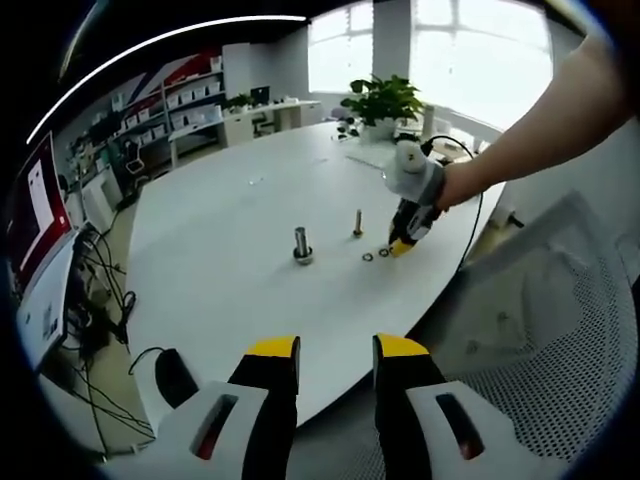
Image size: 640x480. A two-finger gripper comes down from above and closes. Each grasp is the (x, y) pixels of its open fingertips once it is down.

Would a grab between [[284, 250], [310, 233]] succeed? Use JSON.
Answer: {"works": true}

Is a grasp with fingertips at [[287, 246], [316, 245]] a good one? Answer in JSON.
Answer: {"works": true}

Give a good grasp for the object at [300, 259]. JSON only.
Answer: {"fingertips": [[291, 245], [312, 245]]}

